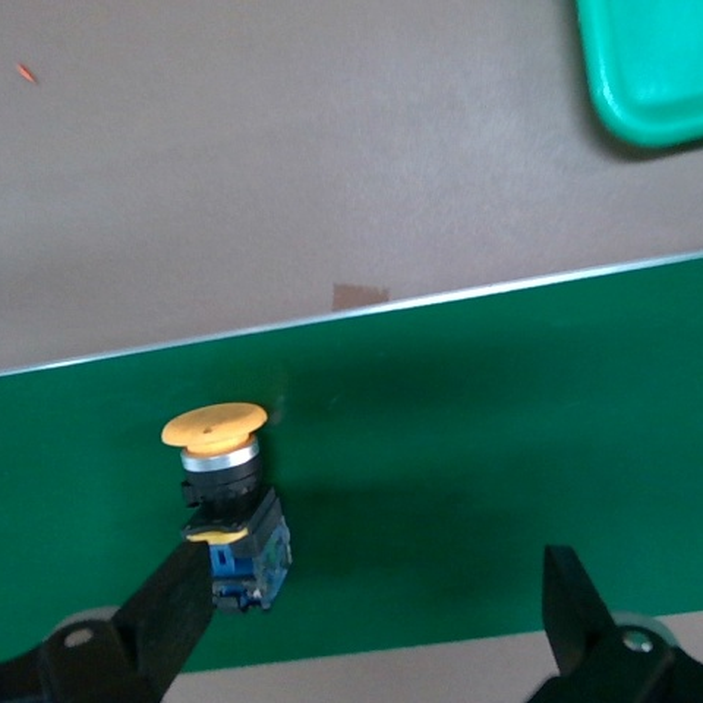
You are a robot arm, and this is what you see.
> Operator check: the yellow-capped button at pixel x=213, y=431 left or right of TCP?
Should be left.
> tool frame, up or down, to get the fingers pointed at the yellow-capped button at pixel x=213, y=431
Shift up.
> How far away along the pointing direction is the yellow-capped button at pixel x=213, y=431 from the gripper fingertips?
I'd say 5.8cm.
